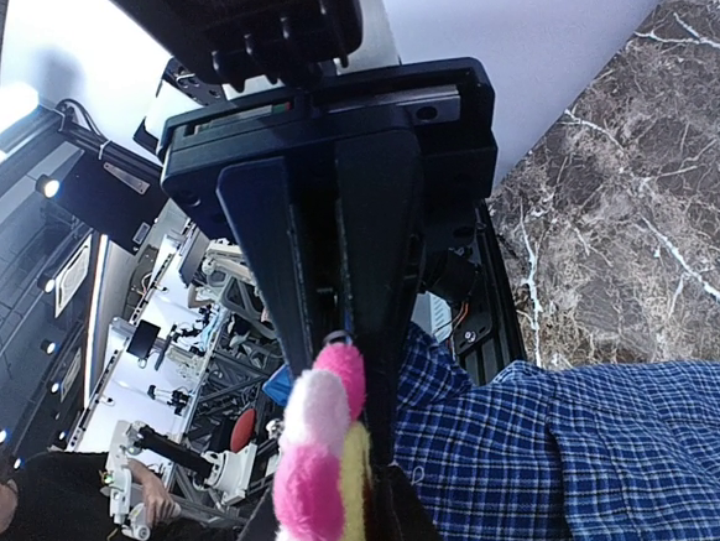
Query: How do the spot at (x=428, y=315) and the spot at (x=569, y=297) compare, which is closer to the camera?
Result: The spot at (x=569, y=297).
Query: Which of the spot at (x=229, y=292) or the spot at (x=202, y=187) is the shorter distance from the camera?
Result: The spot at (x=202, y=187).
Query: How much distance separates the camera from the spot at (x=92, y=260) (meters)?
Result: 4.486m.
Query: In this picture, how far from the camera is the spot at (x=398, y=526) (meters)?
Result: 0.066m.
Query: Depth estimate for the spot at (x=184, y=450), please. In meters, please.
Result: 0.931m.
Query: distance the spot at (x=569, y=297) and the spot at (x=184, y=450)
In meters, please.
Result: 0.937m.
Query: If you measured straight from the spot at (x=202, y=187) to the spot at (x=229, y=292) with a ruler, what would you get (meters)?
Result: 2.855m.
